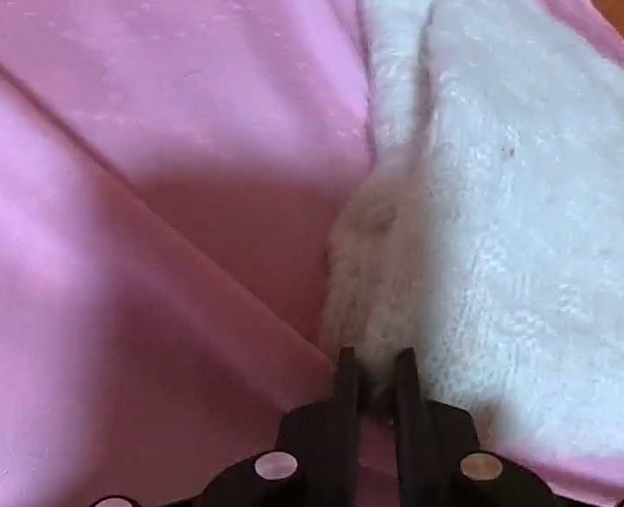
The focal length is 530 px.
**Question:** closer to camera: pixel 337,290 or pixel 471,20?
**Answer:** pixel 337,290

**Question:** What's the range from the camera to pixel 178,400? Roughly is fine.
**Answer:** approx. 12 centimeters

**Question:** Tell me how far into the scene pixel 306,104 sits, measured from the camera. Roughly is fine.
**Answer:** approx. 18 centimeters

